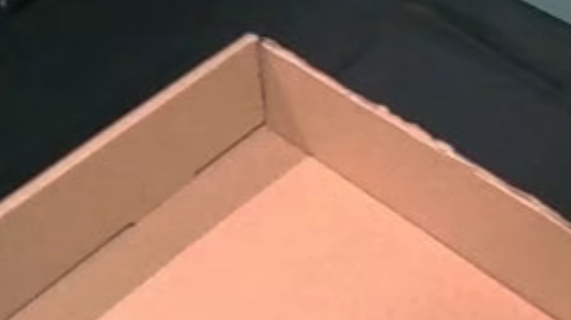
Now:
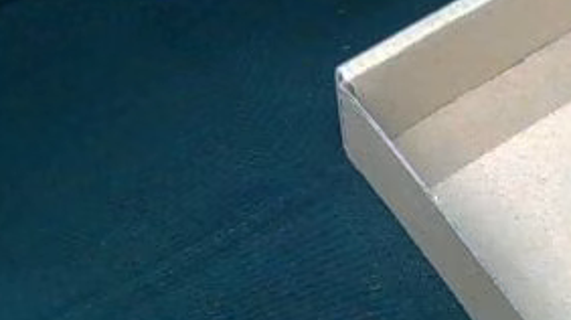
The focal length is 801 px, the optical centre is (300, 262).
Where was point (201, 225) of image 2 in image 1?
out of view
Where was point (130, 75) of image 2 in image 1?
out of view
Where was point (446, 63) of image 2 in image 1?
out of view
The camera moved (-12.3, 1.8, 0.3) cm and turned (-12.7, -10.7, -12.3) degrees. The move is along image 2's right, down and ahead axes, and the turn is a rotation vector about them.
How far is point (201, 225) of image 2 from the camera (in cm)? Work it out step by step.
Same point in image 1: out of view, so can't triangulate
Depth by eye: about 24.7 cm
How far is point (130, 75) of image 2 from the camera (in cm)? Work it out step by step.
Same point in image 1: out of view, so can't triangulate
Depth by eye: about 27.2 cm
